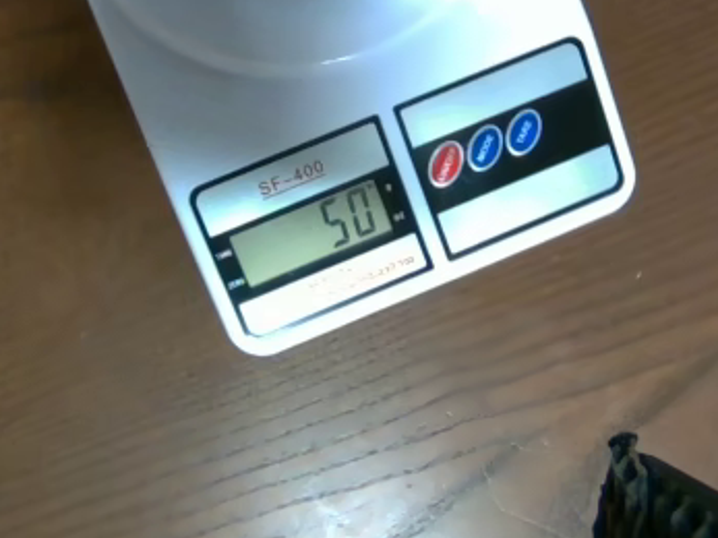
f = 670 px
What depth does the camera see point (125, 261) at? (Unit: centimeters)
23.1 cm
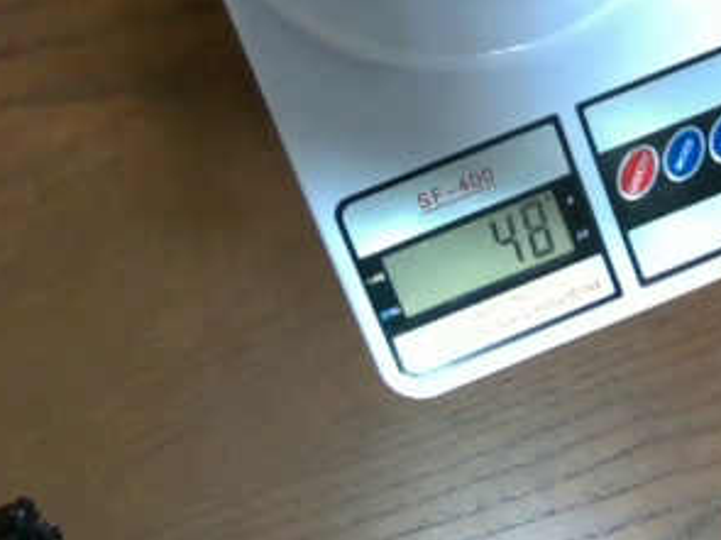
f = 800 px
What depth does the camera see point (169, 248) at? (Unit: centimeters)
24.6 cm
